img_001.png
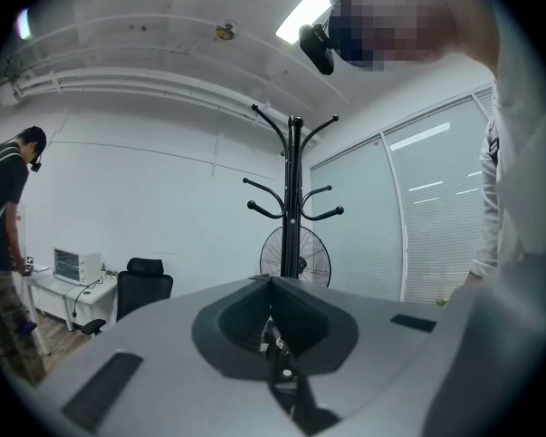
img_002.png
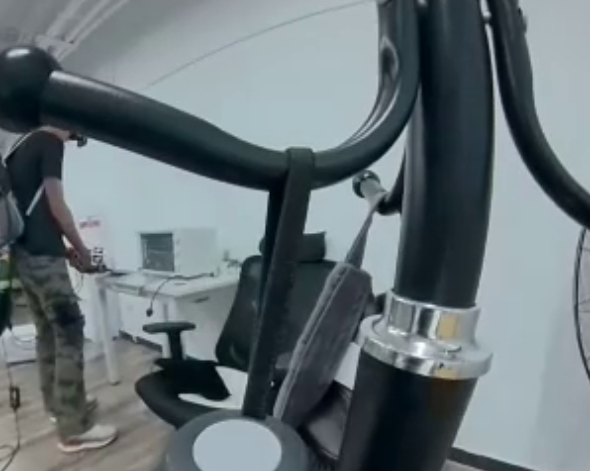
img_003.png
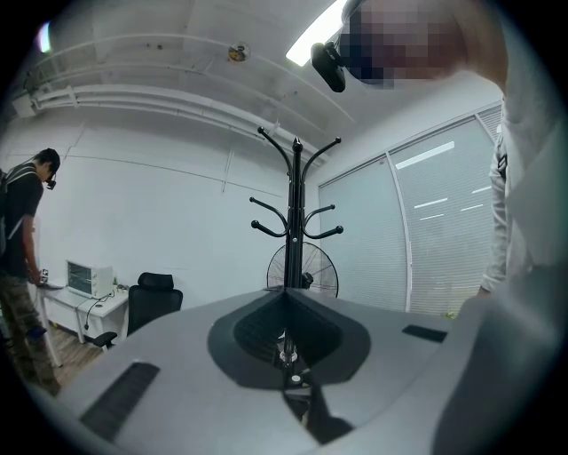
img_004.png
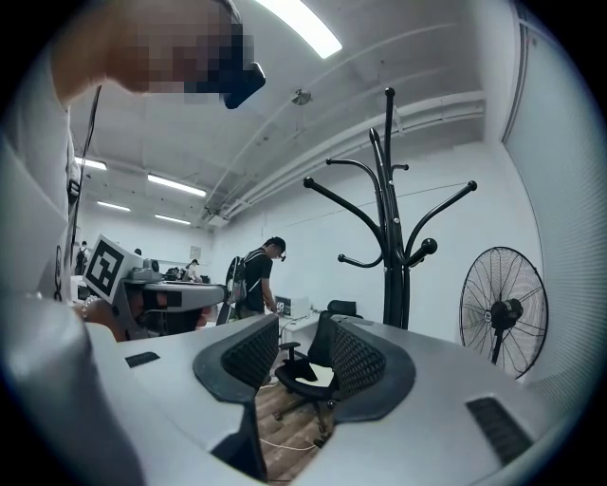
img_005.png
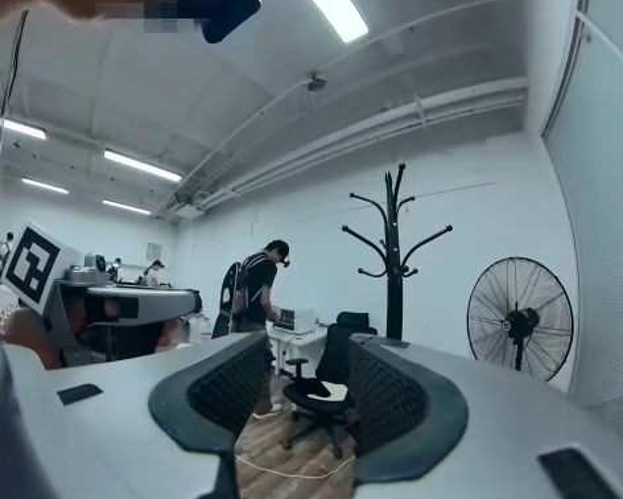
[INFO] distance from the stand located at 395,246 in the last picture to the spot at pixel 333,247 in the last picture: 165.7 centimetres.
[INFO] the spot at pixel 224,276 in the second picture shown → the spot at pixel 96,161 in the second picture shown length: 200.2 centimetres.
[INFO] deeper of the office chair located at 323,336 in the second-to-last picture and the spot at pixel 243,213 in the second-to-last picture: The spot at pixel 243,213 in the second-to-last picture.
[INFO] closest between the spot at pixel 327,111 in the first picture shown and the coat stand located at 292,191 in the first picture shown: The coat stand located at 292,191 in the first picture shown.
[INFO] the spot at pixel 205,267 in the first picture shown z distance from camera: 131.0 centimetres.
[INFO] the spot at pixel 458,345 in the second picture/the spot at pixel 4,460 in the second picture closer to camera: The spot at pixel 458,345 in the second picture.
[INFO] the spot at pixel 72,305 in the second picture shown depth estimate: 101.1 centimetres.
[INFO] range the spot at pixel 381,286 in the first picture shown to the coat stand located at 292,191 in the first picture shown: 136.1 centimetres.
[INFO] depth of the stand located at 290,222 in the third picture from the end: 38.9 centimetres.
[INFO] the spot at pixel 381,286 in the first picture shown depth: 102.0 centimetres.
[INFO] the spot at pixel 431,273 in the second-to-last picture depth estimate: 102.8 centimetres.
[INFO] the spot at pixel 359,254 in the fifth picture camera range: 210.3 centimetres.
